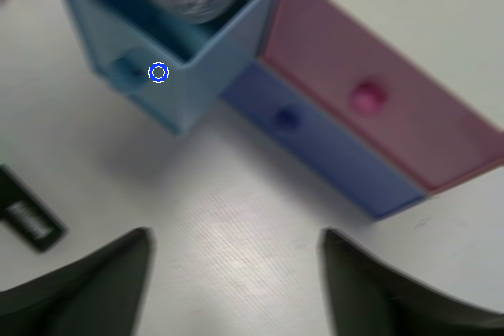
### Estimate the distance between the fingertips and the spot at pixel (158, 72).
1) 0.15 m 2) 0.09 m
2)

